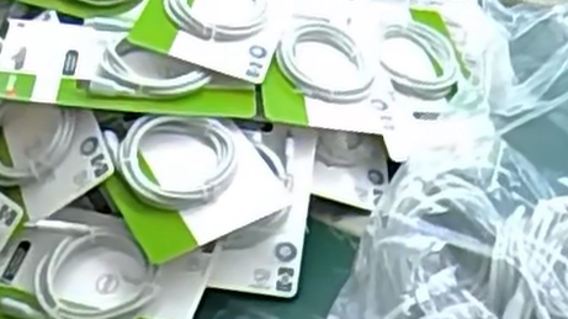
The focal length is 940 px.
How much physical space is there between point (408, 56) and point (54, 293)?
35.0 cm

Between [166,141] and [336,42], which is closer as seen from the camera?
[166,141]

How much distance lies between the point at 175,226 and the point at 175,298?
0.154 ft

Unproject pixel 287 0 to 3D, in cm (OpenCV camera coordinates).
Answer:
(0.3, -12.5, 74.4)

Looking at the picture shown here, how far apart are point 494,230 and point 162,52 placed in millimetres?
286

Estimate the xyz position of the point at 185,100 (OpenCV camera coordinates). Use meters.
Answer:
(-0.070, -0.042, 0.666)

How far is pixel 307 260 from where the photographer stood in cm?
66.0

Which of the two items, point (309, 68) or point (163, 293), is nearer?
point (163, 293)

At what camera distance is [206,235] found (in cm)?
60.5

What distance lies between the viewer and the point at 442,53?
2.585ft

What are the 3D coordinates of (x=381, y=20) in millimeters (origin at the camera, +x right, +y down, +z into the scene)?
(85, -121, 819)

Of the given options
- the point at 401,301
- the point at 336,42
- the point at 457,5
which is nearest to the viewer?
the point at 401,301

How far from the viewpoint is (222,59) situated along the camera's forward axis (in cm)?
68.7

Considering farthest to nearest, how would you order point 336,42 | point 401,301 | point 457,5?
1. point 457,5
2. point 336,42
3. point 401,301

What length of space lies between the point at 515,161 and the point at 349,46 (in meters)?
0.227

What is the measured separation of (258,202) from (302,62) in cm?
14.7

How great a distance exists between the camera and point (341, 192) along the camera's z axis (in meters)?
0.705

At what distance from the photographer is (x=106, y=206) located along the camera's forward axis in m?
0.650

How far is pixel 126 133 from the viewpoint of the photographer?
659 millimetres

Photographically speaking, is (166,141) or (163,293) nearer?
(163,293)

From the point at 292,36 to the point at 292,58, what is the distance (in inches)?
0.83

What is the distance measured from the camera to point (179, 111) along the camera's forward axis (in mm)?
663

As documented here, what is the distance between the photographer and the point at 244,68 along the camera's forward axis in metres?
0.685
